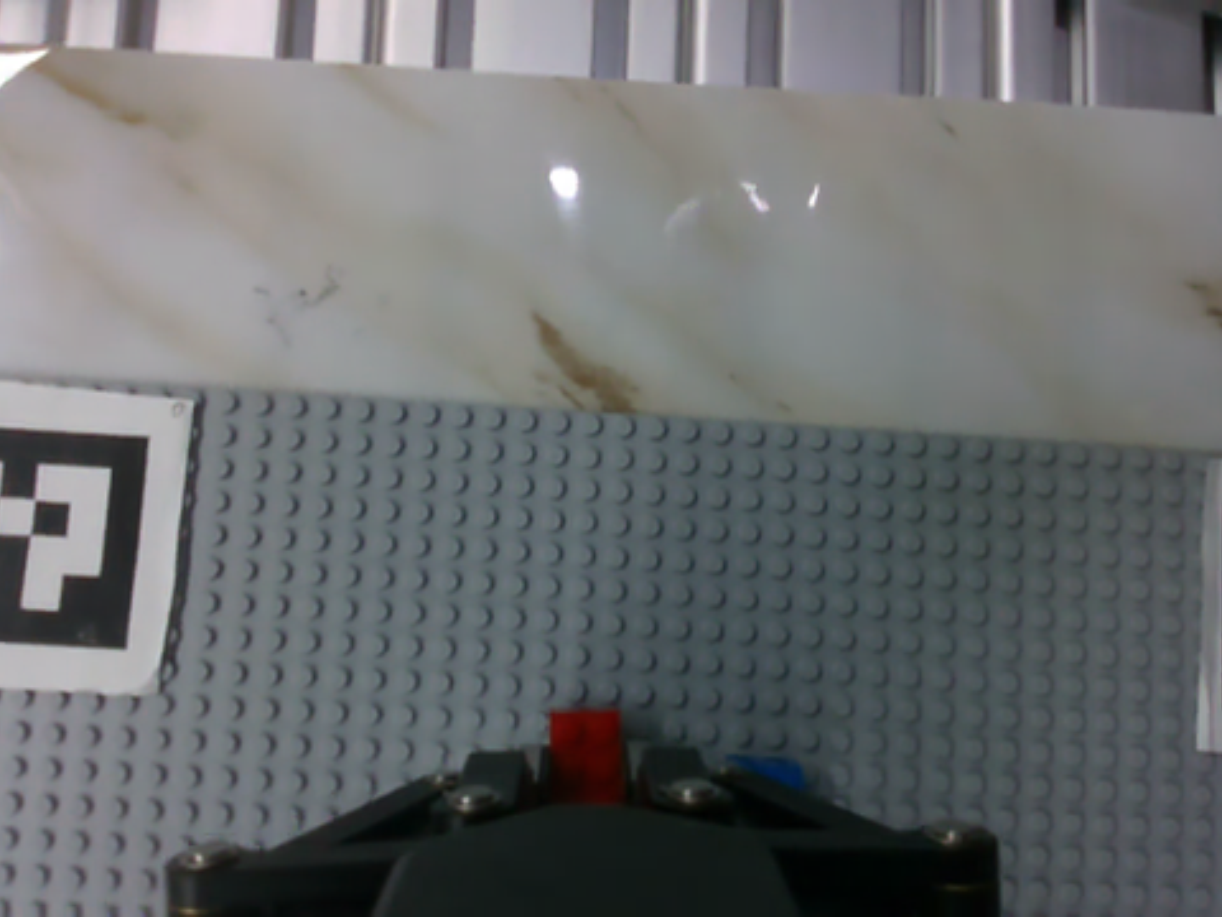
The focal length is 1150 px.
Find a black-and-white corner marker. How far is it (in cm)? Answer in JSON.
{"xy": [44, 469], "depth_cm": 27.2}
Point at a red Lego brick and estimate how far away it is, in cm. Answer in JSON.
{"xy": [586, 729], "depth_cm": 25.8}
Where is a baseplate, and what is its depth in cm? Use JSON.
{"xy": [892, 607], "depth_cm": 28.0}
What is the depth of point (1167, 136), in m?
0.30
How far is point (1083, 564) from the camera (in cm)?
28.4
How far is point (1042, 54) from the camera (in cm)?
30.4
